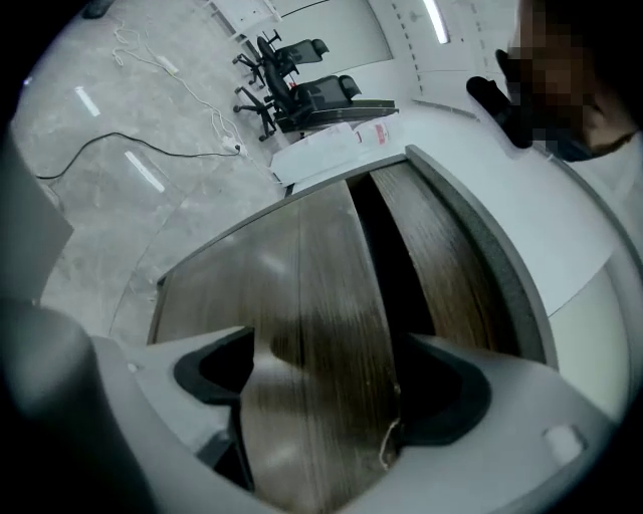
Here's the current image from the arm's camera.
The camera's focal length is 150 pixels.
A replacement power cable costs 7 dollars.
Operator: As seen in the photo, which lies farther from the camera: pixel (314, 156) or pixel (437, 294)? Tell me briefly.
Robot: Pixel (314, 156) is farther.
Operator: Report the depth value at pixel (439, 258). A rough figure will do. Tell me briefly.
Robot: 86 mm, roughly.
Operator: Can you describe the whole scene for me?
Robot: A gripper with two black fingertips is held over a brown wood-grain surface with a dark gap in it. Beyond it is a shiny grey floor with black office chairs and some loose cables. Part of a person, with a blurred patch over them, is visible at the upper right.
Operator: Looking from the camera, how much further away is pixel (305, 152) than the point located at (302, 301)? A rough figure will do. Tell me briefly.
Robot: That's about 1062 mm.
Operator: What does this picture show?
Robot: It shows a gripper's view of a brown wood-grain surface in a room with black office chairs and cables on a grey floor.
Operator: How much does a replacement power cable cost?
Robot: A replacement power cable costs 7 dollars.
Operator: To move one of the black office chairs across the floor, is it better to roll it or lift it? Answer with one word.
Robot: Roll
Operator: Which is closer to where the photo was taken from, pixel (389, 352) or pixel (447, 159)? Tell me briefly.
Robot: Pixel (389, 352) is the nearer one.
